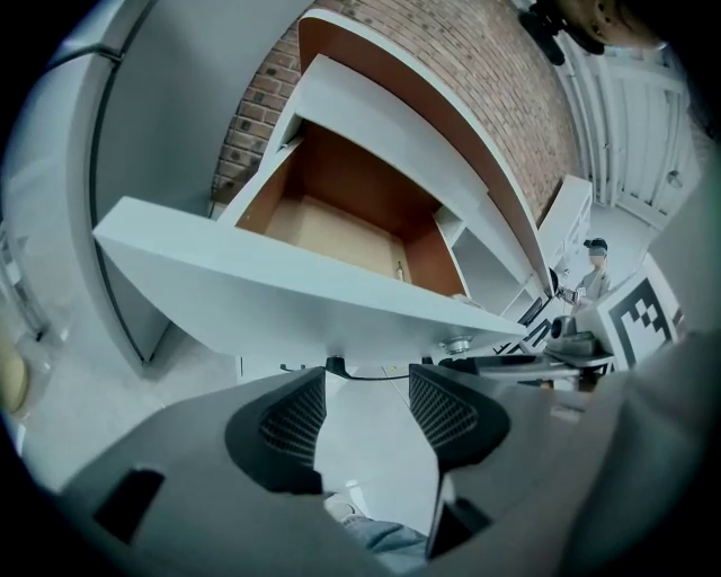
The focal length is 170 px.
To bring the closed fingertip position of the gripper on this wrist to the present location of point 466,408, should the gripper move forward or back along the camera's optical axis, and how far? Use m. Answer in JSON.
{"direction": "back", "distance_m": 0.064}

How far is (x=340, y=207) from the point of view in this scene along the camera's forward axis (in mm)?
322

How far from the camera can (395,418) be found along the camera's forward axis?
1.886ft

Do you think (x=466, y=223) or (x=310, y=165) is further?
(x=466, y=223)

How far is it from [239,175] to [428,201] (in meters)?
0.700

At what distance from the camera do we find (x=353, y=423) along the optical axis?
1.665 ft

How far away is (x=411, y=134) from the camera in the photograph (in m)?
0.168

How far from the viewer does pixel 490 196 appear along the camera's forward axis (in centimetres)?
26.1

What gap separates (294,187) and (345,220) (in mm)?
112

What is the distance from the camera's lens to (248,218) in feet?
0.349

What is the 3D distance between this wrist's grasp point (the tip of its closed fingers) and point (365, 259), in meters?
0.209

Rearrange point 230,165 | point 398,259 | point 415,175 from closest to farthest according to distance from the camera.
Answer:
1. point 415,175
2. point 398,259
3. point 230,165

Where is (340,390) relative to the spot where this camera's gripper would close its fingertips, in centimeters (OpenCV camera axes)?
(-10.0, 32.9, 45.8)

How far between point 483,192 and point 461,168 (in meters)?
0.072

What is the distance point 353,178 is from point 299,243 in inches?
6.06

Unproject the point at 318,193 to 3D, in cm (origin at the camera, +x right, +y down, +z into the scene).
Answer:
(-8.9, -17.6, 28.9)

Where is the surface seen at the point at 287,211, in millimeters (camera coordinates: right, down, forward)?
(-124, -121, 245)

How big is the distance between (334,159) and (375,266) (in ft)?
0.637

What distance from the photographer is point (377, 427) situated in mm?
527

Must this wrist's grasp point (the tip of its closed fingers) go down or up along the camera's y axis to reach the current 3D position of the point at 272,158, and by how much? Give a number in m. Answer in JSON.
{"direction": "up", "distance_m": 0.193}

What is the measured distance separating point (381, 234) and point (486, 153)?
0.799 feet

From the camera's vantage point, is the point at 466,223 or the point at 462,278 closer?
the point at 462,278

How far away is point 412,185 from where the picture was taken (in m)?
0.281

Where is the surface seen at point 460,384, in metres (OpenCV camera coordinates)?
(0.037, 0.039, 0.057)

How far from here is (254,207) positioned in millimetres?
111

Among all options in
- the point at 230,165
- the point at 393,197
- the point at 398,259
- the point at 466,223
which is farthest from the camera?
the point at 230,165

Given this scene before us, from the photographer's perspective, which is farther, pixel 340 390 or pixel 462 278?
pixel 340 390
